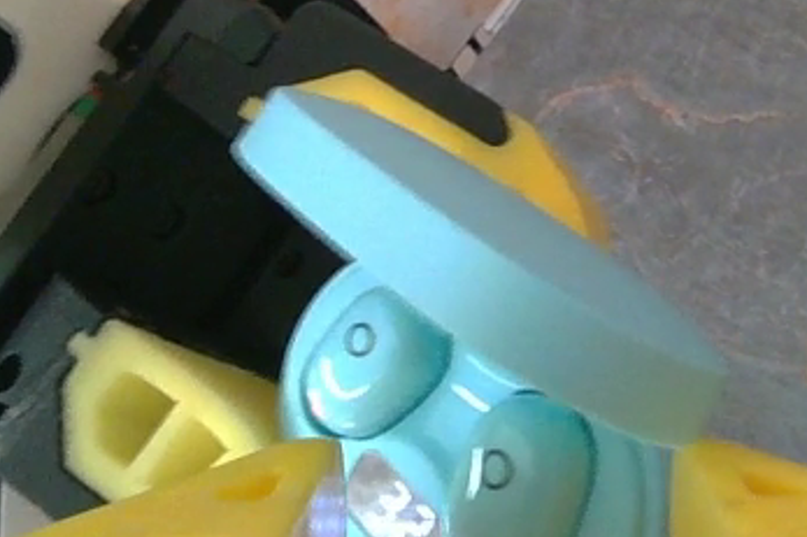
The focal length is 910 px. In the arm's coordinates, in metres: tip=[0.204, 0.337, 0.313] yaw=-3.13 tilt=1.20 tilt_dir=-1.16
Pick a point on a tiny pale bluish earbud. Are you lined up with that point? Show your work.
Tiny pale bluish earbud: at (522, 493)
Where the gripper would land if lowered straight down: (534, 486)
Gap right in the image: about -0.001 m
Gap up in the image: about -0.001 m
Image right, in the arm's axes = (cos(yaw), sin(yaw)) = (cos(-3.13), sin(-3.13)) = (-1.000, -0.012)
Image up, in the arm's axes = (-sin(yaw), cos(yaw)) = (0.012, -1.000)
Move = gap right * image right + gap up * image up = -0.001 * (-1.000, -0.012) + (-0.001) * (0.012, -1.000) = (0.001, 0.001) m
New position = tip + move = (0.204, 0.337) + (0.001, 0.001) = (0.205, 0.338) m
Length of the move = sqrt(0.001^2 + 0.001^2) = 0.001 m
Lined up (within 0.02 m)? 0.001 < 0.02, so yes
